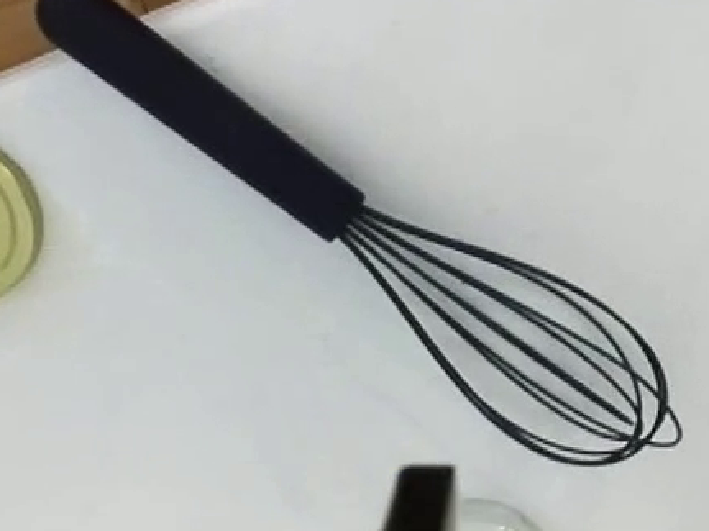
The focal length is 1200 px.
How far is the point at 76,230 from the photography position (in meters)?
0.472

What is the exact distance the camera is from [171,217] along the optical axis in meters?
0.464

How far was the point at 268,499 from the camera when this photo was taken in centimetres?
49.8

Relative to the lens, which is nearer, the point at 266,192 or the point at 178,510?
the point at 266,192

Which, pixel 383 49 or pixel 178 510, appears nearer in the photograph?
pixel 383 49

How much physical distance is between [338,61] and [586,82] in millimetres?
87

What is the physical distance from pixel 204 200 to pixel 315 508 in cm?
13.3

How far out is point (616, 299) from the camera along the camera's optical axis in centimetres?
45.0

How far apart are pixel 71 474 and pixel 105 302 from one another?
0.255 ft

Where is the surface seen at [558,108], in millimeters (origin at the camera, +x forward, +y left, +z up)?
(431, -73, 56)

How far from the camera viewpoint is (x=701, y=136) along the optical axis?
1.398ft

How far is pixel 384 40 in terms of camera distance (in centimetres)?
43.2

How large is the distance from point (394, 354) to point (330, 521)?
0.266ft

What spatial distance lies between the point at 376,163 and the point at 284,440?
12.0 cm

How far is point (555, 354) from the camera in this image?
46.0 cm

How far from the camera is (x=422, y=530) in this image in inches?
5.37

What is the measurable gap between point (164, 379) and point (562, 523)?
16.8 centimetres

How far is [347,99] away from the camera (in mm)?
440

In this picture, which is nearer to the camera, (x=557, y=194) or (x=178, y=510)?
(x=557, y=194)

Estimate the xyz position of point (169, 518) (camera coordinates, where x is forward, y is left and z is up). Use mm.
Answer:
(507, 74, -104)

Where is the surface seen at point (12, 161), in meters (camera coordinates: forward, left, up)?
(0.466, 0.120, 0.036)
